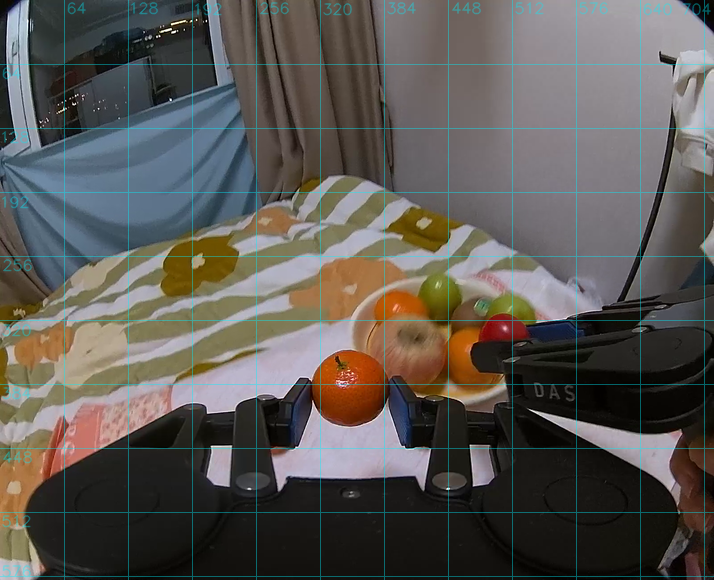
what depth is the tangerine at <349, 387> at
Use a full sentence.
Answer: From the viewpoint of this photo, the tangerine at <349, 387> is 0.135 m away.
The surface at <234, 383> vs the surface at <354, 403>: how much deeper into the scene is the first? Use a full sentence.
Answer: Taking the surface at <354, 403> as the reference, the surface at <234, 383> is farther away by 0.219 m.
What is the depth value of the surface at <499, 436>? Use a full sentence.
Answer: The surface at <499, 436> appears at a camera distance of 0.088 m.
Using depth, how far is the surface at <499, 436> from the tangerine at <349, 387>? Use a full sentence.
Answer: Between the surface at <499, 436> and the tangerine at <349, 387>, the distance is 0.065 m.
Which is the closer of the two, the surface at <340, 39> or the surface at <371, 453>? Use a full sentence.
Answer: Out of the surface at <340, 39> and the surface at <371, 453>, closest to the camera is the surface at <371, 453>.
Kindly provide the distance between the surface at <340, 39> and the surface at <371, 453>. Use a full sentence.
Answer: A string stretched from the surface at <340, 39> to the surface at <371, 453> would measure 1.480 m.
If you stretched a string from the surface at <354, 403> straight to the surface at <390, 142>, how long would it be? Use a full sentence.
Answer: As the crow flies, the surface at <354, 403> to the surface at <390, 142> is 1.518 m.
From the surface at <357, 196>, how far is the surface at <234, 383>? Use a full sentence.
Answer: A string stretched from the surface at <357, 196> to the surface at <234, 383> would measure 0.927 m.
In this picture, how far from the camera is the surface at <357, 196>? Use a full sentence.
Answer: The surface at <357, 196> has a depth from the camera of 1.130 m.
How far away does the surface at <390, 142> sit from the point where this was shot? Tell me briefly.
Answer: The depth of the surface at <390, 142> is 1.400 m.
